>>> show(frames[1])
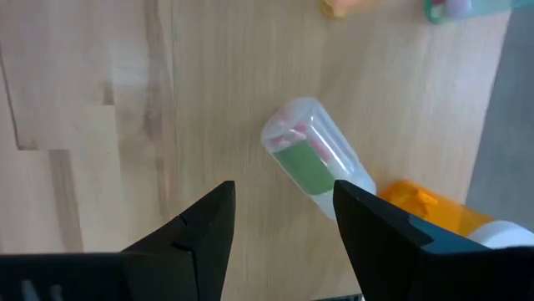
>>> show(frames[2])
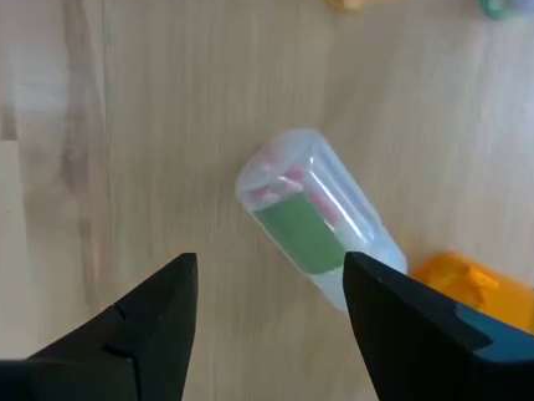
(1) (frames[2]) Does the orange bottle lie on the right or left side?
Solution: Right.
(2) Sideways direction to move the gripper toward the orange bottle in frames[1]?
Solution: Right.
